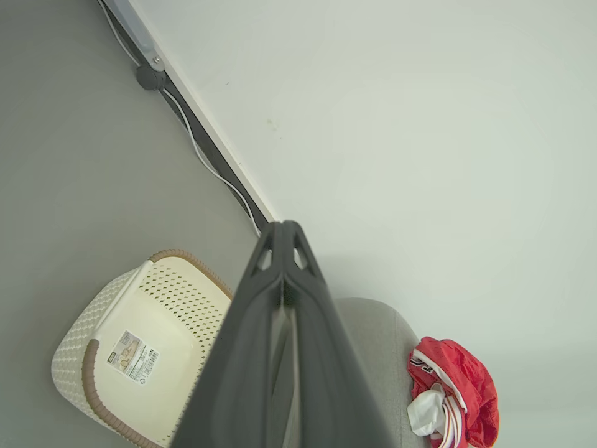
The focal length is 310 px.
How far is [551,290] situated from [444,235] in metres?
0.295

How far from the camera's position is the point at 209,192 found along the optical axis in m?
0.678

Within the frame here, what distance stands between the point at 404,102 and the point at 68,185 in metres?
0.579

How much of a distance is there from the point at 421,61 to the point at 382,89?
7.4 cm

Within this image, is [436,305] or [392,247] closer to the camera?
[392,247]

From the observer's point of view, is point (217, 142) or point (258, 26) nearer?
point (258, 26)

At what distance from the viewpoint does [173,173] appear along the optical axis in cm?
59.7

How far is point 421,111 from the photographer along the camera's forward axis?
0.569 metres

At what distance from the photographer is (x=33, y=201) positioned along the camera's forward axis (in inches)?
14.40

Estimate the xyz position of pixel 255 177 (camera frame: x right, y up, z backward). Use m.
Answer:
(-0.105, 0.113, -0.728)

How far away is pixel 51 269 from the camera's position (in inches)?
14.58

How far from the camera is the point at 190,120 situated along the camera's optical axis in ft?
2.114

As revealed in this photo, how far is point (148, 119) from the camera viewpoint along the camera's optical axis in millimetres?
572

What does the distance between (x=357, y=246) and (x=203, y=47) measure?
0.578 meters

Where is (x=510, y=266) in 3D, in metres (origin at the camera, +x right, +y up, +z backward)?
(0.497, -0.100, -0.746)

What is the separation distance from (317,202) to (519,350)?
759 mm

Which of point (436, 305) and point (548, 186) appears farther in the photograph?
point (436, 305)

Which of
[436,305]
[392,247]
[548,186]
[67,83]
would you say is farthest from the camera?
[436,305]

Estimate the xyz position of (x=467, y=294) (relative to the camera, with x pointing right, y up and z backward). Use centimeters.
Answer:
(44.3, -18.4, -83.6)

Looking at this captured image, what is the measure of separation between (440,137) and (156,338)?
0.624 metres

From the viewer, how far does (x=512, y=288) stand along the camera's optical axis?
2.578ft

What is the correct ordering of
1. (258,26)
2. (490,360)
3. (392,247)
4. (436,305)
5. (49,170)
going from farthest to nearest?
(490,360) → (436,305) → (392,247) → (258,26) → (49,170)

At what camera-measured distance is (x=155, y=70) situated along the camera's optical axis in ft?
1.828
